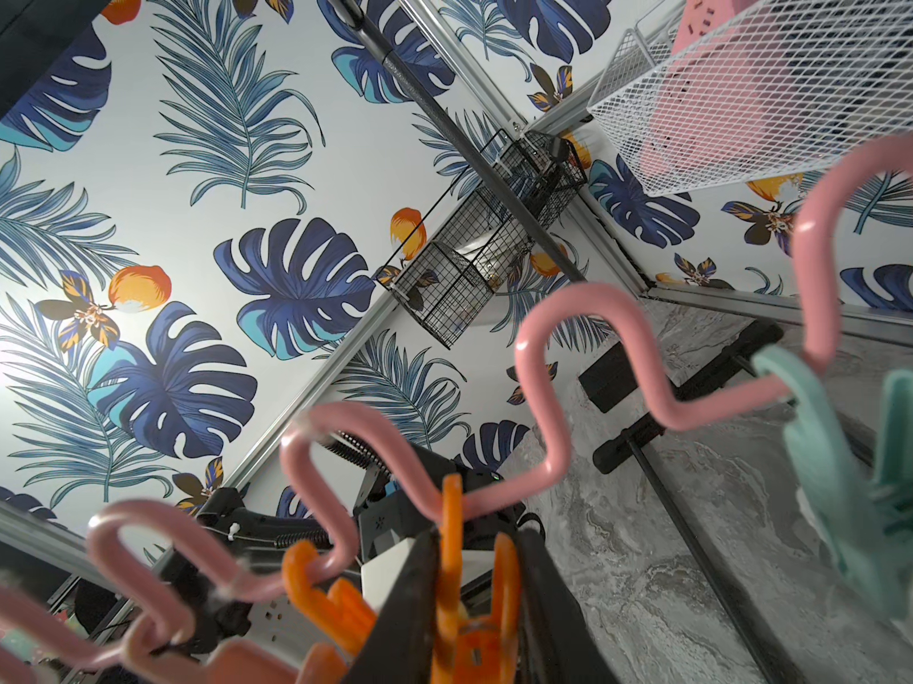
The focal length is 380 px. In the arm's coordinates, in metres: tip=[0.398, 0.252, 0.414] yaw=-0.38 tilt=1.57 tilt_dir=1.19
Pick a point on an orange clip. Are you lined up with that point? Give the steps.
Orange clip: pixel (502, 597)
Going straight down, the gripper lands at: (496, 563)
Error right in the picture ≈ -0.001 m
Error up in the picture ≈ -0.007 m
Picture right, in the arm's axes = (cos(yaw), sin(yaw)) = (cos(-0.38), sin(-0.38)) = (0.929, -0.371)
Picture up, in the arm's axes = (-sin(yaw), cos(yaw)) = (0.371, 0.929)
Move = error right × picture right + error up × picture up = -0.001 × (0.929, -0.371) + (-0.007) × (0.371, 0.929) = (-0.004, -0.006) m
Goal = tip + move = (0.398, 0.252) + (-0.004, -0.006) = (0.394, 0.246) m
Distance to move = √((-0.004)² + (-0.006)²) = 0.007 m
Lined up (within 0.02 m)? 0.007 < 0.02, so yes
